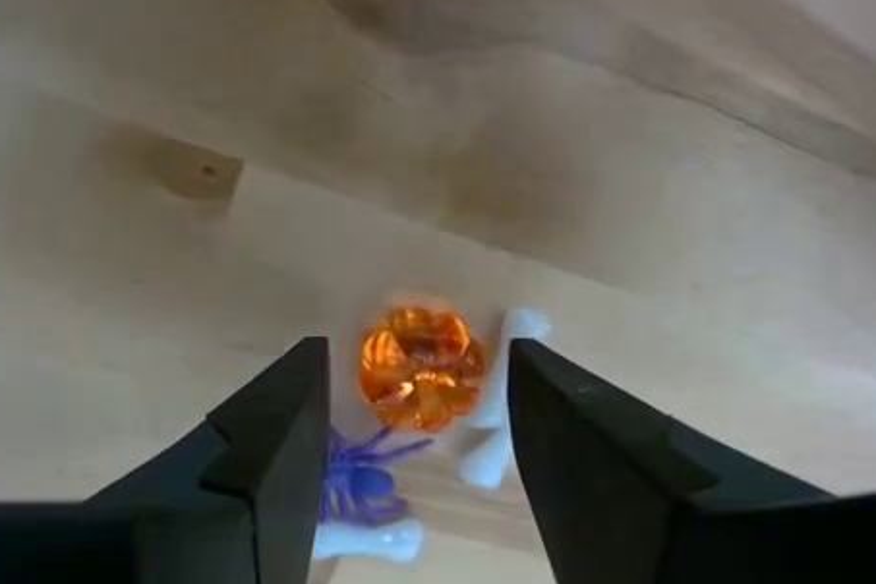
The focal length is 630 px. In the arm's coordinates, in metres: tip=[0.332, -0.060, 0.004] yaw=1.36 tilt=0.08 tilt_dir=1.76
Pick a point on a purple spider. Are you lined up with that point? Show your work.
Purple spider: pixel (362, 476)
Spot straight below the gripper: (424, 350)
Gap right in the picture ≈ -0.012 m
Gap up in the picture ≈ -0.029 m
Picture right, in the arm's axes = (cos(yaw), sin(yaw)) = (cos(1.36), sin(1.36)) = (0.209, 0.978)
Picture up, in the arm's axes = (-sin(yaw), cos(yaw)) = (-0.978, 0.209)
Move = gap right * picture right + gap up * picture up = -0.012 * (0.209, 0.978) + (-0.029) * (-0.978, 0.209) = (0.026, -0.018) m
New position = tip + move = (0.332, -0.060) + (0.026, -0.018) = (0.358, -0.078) m
Length of the move = sqrt(0.026^2 + (-0.018)^2) = 0.032 m
Lined up (within 0.02 m)? 0.032 >= 0.02, so no
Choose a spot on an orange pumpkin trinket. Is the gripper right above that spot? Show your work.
Orange pumpkin trinket: pixel (420, 366)
Spot straight below the gripper: (424, 350)
Gap right in the picture ≈ -0.001 m
Gap up in the picture ≈ -0.003 m
Picture right, in the arm's axes = (cos(yaw), sin(yaw)) = (cos(1.36), sin(1.36)) = (0.209, 0.978)
Picture up, in the arm's axes = (-sin(yaw), cos(yaw)) = (-0.978, 0.209)
Move = gap right * picture right + gap up * picture up = -0.001 * (0.209, 0.978) + (-0.003) * (-0.978, 0.209) = (0.003, -0.002) m
New position = tip + move = (0.332, -0.060) + (0.003, -0.002) = (0.335, -0.062) m
Length of the move = sqrt(0.003^2 + (-0.002)^2) = 0.004 m
Lined up (within 0.02 m)? 0.004 < 0.02, so yes
